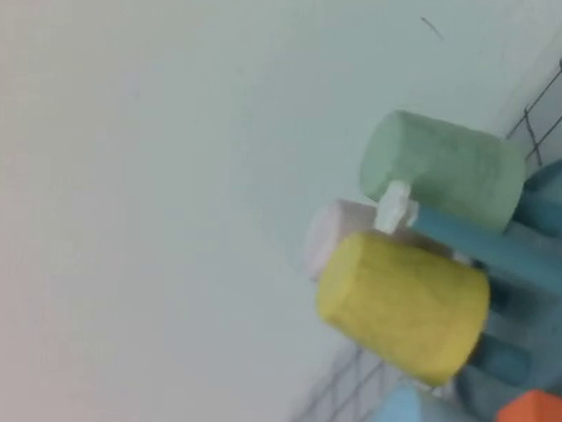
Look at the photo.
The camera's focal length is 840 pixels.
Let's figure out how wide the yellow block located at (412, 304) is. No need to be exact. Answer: 6 centimetres
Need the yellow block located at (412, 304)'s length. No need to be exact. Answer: 9 centimetres
